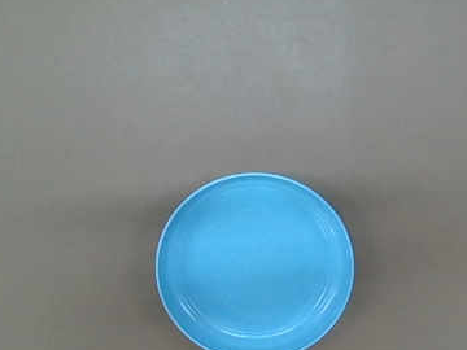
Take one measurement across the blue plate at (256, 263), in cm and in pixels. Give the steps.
Real span ≈ 19.6 cm
Opposite edges: (156, 267), (353, 267)
Apparent span = 353 - 156 = 197 px
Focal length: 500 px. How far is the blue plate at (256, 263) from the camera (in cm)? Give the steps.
Distance from the camera = focal length * real span / apparent span = 500 * 19.6 / 197 = 49.7 cm
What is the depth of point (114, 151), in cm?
49.9
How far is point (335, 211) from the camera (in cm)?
51.2
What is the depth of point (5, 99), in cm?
48.7
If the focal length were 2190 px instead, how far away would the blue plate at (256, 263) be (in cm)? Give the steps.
Distance from the camera = focal length * real span / apparent span = 2190 * 19.6 / 197 = 217.9 cm
